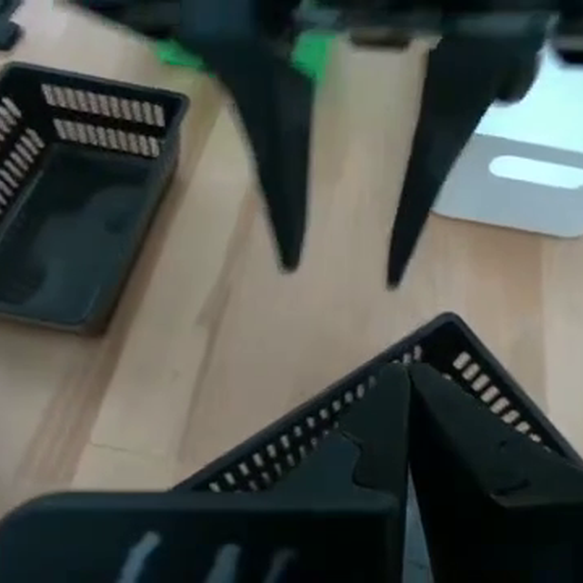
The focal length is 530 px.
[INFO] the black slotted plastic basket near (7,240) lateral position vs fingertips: 8.3 in left.
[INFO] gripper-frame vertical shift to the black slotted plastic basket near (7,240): 0.8 in down.
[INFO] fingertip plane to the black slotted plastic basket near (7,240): 7.7 in.
